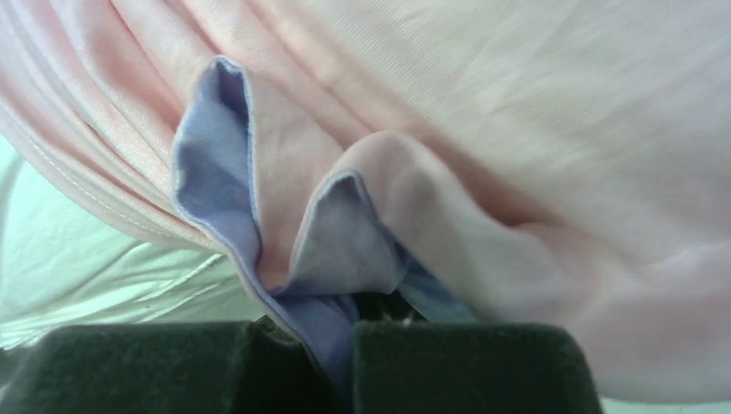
**gripper to the pink fabric at pixel (524, 116): go left or go right?
A) left B) right**
B

**How far ahead of the fingertips, in the direction they point, is the pink fabric at pixel (524, 116)?
A) 5.5cm B) 2.8cm**
B

